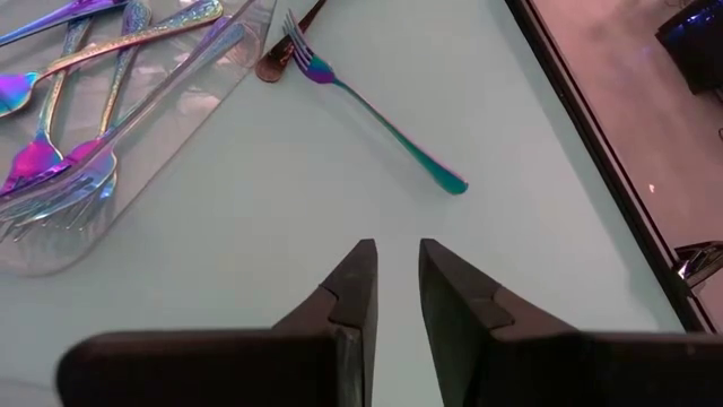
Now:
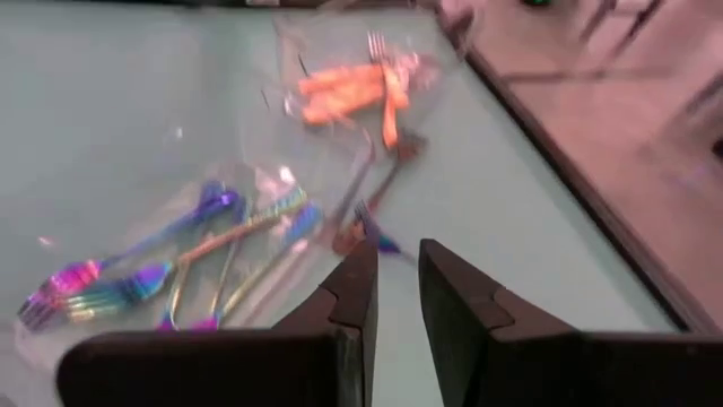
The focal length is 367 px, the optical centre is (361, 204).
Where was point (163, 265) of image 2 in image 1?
[27, 76]
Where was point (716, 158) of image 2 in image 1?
[659, 44]
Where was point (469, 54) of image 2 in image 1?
out of view
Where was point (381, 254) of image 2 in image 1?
[314, 82]
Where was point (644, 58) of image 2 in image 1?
out of view
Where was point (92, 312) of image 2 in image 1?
out of view
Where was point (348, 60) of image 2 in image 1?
out of view
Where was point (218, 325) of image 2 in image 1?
[114, 148]
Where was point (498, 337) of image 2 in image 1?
on the gripper
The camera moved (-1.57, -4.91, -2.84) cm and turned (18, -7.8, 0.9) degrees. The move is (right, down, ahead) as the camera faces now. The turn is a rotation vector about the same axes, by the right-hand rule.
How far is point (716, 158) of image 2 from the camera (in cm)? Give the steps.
In image 1: (659, 44)
Lens distortion: small
With the camera's turn undone = (659, 44) rotated by (-18, 7.8, -0.9) degrees = (718, 152)
Parallax in y = 152 - 158 = -6 px, too small to triangulate
Estimated depth ≈ 214.1 cm
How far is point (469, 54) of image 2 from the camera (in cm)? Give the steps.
In image 1: out of view, so can't triangulate
Estimated depth ≈ 59.0 cm
